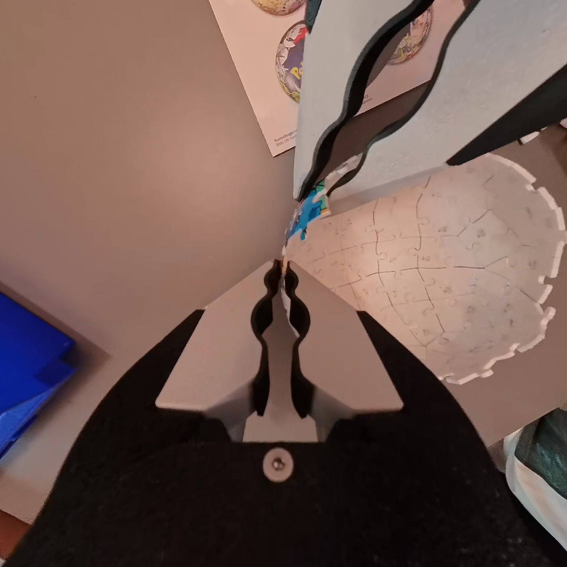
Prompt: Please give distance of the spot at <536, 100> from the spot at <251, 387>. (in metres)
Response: Estimated: 0.105 m.

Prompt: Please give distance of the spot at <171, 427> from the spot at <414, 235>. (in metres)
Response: Estimated: 0.180 m.

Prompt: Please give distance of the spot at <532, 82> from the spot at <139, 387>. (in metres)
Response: Estimated: 0.128 m.

